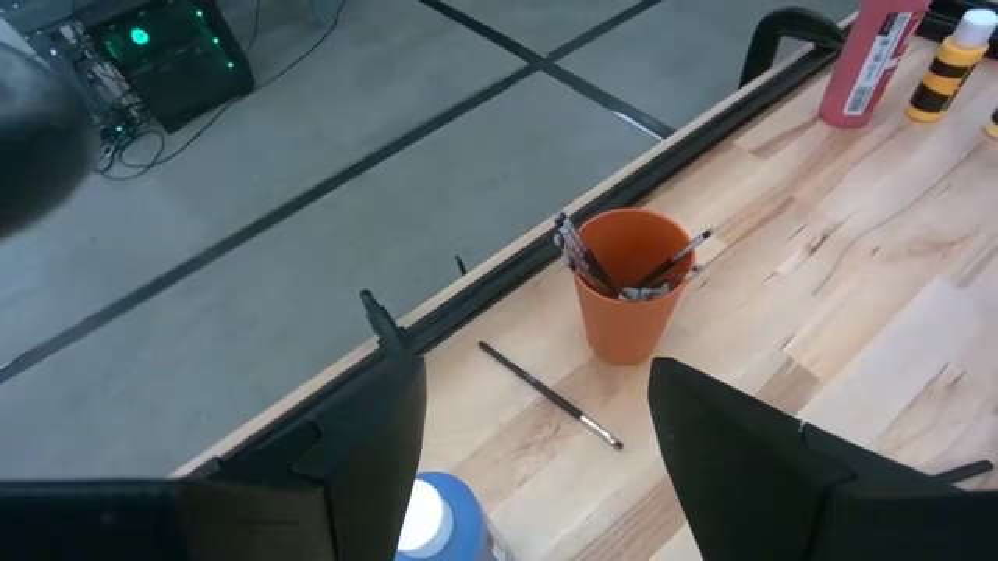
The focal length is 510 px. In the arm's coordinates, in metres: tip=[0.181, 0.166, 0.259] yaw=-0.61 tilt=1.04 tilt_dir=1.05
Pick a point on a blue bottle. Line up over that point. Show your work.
Blue bottle: at (448, 532)
Where the gripper would land: below the image
Gap right in the image ~ -0.052 m
Gap up in the image ~ -0.001 m
Image right, in the arm's axes = (cos(yaw), sin(yaw)) = (cos(-0.61), sin(-0.61)) = (0.820, -0.573)
Image up, in the arm's axes = (-sin(yaw), cos(yaw)) = (0.573, 0.820)
Move = gap right * image right + gap up * image up = -0.052 * (0.820, -0.573) + (-0.001) * (0.573, 0.820) = (-0.043, 0.029) m
Goal = tip + move = (0.181, 0.166) + (-0.043, 0.029) = (0.138, 0.195) m
Length of the move = sqrt((-0.043)**2 + 0.029**2) = 0.052 m
Lined up already (within 0.02 m)? 0.052 >= 0.02, so no
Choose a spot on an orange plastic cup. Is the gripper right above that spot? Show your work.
Orange plastic cup: at (632, 236)
Where the gripper would land: below the image
Gap right in the image ~ 0.058 m
Gap up in the image ~ 0.205 m
Image right, in the arm's axes = (cos(yaw), sin(yaw)) = (cos(-0.61), sin(-0.61)) = (0.820, -0.573)
Image up, in the arm's axes = (-sin(yaw), cos(yaw)) = (0.573, 0.820)
Move = gap right * image right + gap up * image up = 0.058 * (0.820, -0.573) + 0.205 * (0.573, 0.820) = (0.165, 0.135) m
Goal = tip + move = (0.181, 0.166) + (0.165, 0.135) = (0.346, 0.301) m
Length of the move = sqrt(0.165**2 + 0.135**2) = 0.213 m
Lined up (within 0.02 m)? 0.213 >= 0.02, so no
